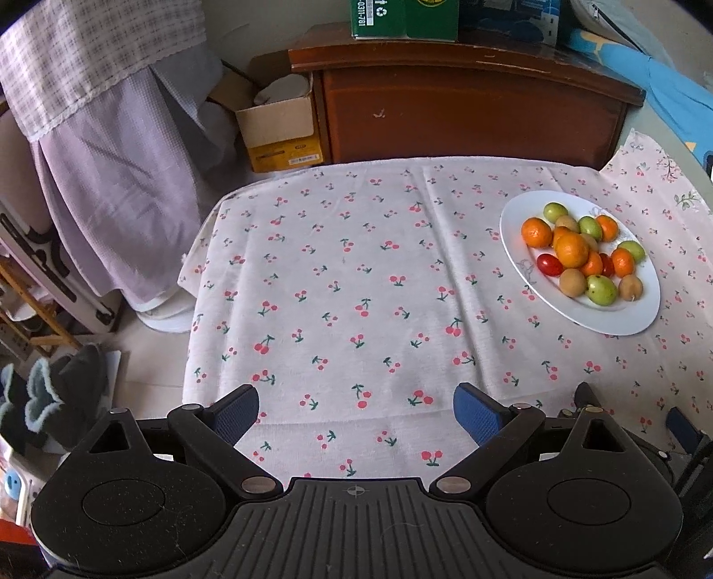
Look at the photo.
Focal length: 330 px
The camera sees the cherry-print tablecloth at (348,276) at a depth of 303 mm.
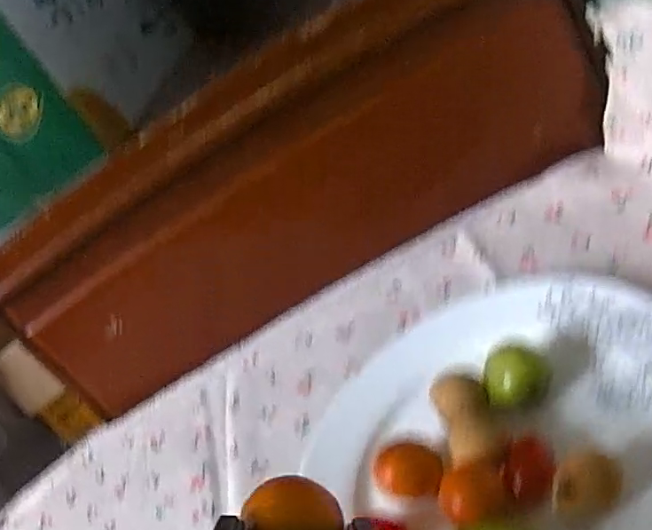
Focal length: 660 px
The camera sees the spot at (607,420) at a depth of 264 mm.
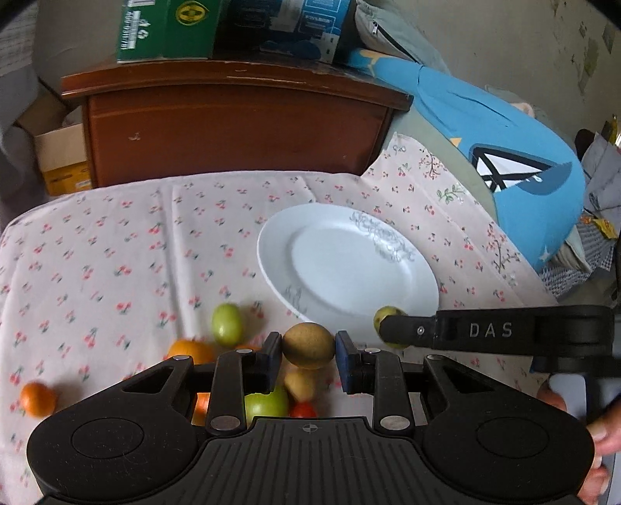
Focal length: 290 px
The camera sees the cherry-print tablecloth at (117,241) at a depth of 259 mm.
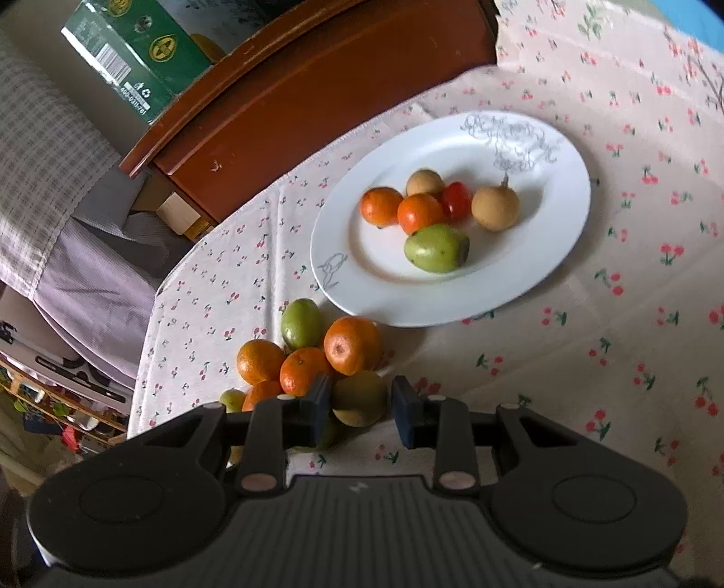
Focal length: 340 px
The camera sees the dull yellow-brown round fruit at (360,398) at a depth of 153 mm.
